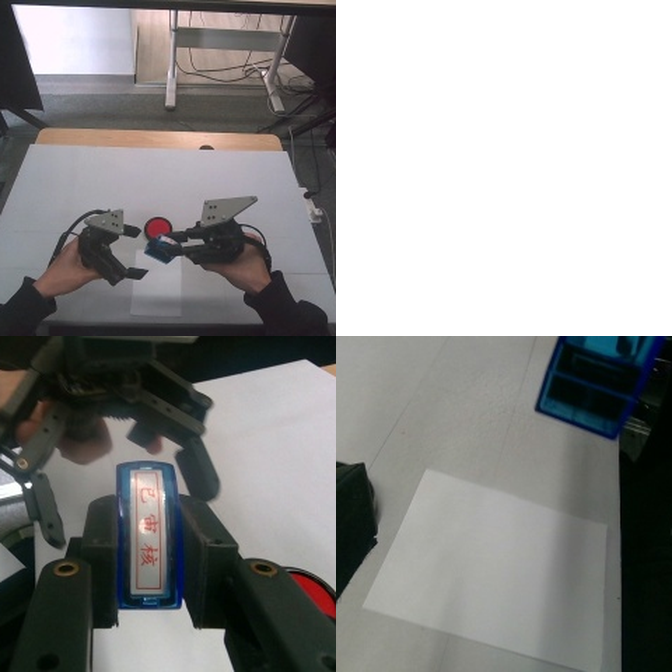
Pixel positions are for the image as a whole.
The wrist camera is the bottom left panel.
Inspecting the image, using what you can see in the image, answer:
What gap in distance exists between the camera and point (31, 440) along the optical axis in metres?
0.153

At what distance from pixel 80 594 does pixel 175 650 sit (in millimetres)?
209

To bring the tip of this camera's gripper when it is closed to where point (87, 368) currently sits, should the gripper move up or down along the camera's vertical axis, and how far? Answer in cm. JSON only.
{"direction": "up", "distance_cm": 7.9}

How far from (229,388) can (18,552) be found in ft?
1.355

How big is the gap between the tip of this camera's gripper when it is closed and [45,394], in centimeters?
11.2

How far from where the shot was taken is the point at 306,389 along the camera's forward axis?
1.678 ft

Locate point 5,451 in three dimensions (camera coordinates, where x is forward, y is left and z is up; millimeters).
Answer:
(152, 88, 28)

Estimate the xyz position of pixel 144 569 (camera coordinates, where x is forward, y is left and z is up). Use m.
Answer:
(0.091, 0.007, -0.020)

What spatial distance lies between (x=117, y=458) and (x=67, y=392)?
242 millimetres

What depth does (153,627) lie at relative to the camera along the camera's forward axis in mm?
255

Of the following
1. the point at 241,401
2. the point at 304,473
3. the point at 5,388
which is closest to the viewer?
the point at 5,388

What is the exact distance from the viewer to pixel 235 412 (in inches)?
18.63

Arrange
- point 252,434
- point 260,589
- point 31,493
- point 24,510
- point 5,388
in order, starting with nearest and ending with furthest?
point 260,589 < point 31,493 < point 5,388 < point 252,434 < point 24,510

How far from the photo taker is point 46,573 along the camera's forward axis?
0.216ft

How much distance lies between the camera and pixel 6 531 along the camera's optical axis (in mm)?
1196

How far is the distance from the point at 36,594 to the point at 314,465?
0.393 meters

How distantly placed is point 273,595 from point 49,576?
0.156 ft

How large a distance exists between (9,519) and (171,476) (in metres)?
1.329

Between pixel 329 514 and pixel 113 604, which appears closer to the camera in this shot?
pixel 113 604

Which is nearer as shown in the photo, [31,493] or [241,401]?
[31,493]

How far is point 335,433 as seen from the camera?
1.429ft

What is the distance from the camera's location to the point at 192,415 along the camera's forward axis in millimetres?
218

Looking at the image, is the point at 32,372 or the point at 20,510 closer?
the point at 32,372

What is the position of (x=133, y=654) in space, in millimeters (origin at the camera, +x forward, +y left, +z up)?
(240, 28, -120)

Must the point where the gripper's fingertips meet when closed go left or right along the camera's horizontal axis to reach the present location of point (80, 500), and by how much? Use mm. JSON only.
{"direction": "left", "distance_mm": 95}

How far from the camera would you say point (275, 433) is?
438mm

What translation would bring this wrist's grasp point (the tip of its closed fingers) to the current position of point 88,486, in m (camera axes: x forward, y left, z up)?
(0.257, 0.089, 0.028)
